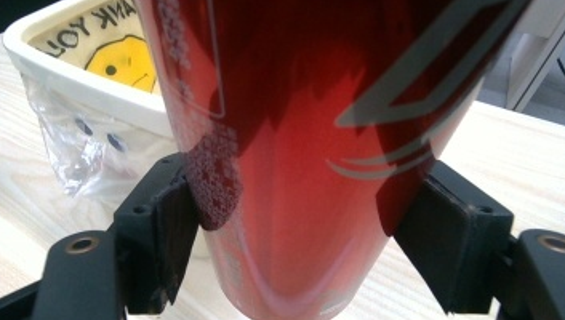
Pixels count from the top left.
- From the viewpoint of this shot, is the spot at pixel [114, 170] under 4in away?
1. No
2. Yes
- 1
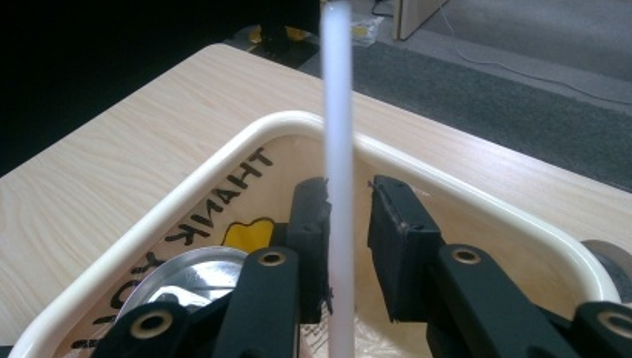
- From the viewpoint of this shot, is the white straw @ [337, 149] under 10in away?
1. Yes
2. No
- 1
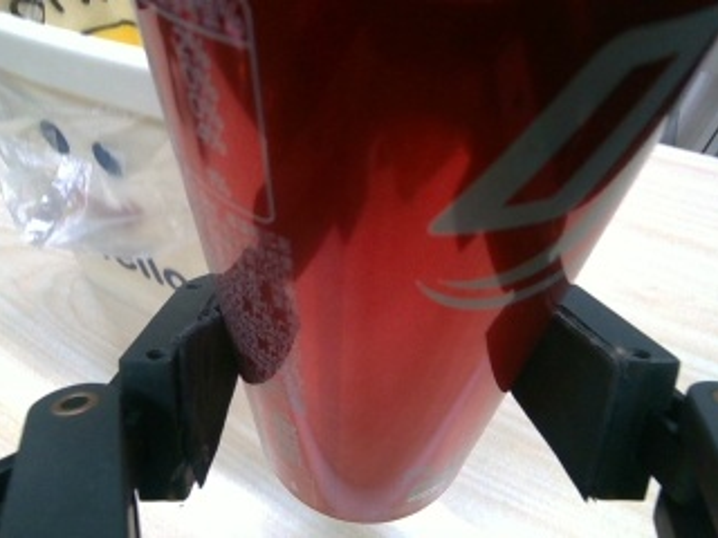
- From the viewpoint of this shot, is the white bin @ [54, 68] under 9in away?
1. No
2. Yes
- 2
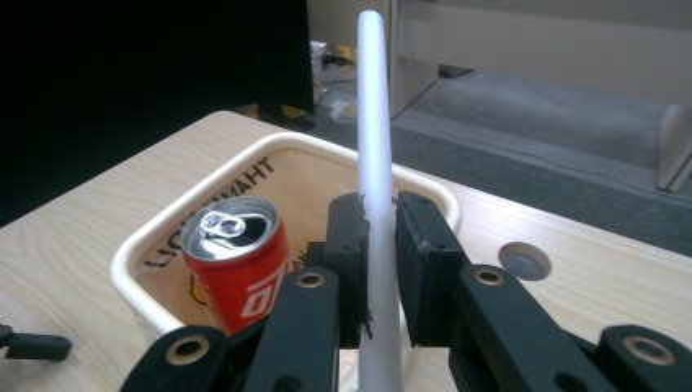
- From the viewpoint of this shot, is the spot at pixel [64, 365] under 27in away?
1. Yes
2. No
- 1
